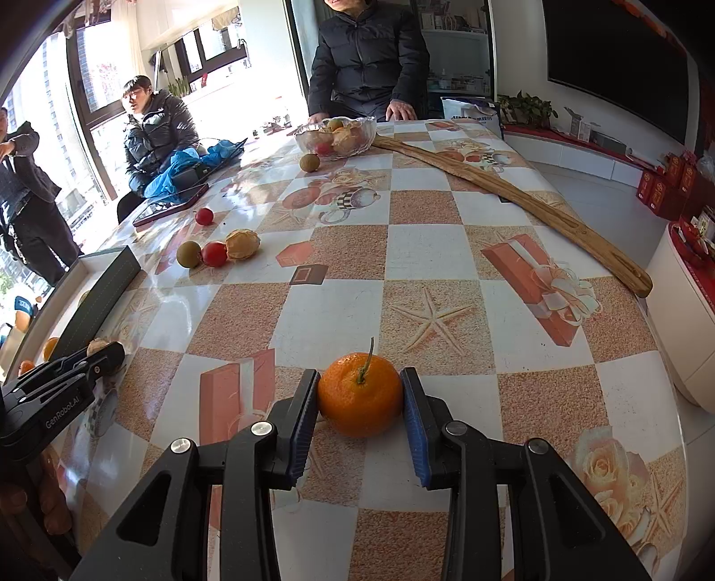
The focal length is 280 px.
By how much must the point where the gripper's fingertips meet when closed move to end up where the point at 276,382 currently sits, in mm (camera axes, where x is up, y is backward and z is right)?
(-4, -7, -45)

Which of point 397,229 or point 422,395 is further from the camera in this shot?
point 397,229

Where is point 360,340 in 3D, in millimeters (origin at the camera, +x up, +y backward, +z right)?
(-19, -147, 0)

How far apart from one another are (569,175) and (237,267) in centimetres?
217.6

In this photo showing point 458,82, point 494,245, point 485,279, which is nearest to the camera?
point 485,279

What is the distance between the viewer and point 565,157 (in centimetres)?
132.7

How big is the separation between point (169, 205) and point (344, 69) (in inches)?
40.38

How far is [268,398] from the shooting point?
131 mm

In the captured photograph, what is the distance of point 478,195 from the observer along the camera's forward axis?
9.32 inches

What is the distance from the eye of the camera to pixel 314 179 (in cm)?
31.1

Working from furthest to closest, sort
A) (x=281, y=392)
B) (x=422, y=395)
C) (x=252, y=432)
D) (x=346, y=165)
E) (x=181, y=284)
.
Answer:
(x=346, y=165) → (x=181, y=284) → (x=281, y=392) → (x=422, y=395) → (x=252, y=432)

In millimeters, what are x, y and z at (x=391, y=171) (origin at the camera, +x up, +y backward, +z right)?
(157, -295, 36)

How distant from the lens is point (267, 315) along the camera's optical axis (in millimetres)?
170

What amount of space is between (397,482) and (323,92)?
1312mm

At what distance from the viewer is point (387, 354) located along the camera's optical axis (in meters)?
0.140

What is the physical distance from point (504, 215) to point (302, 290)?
0.592 ft

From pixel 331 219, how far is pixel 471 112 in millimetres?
1531

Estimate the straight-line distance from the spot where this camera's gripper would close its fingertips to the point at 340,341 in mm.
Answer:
29

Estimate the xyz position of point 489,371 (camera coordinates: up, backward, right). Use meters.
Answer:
(-0.033, -0.124, 0.064)

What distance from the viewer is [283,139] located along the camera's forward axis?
1.727ft

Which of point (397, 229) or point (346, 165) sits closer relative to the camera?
point (397, 229)

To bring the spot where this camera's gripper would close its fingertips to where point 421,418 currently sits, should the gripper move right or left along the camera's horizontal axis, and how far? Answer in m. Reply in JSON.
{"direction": "right", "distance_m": 0.018}

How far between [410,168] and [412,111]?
0.799 m

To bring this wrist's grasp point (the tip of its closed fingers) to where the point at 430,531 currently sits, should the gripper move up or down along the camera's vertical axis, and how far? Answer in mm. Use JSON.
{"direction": "down", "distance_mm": 53}

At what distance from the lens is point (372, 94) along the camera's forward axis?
2.995 ft

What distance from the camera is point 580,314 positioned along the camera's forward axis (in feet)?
0.433

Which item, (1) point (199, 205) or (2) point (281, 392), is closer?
(2) point (281, 392)
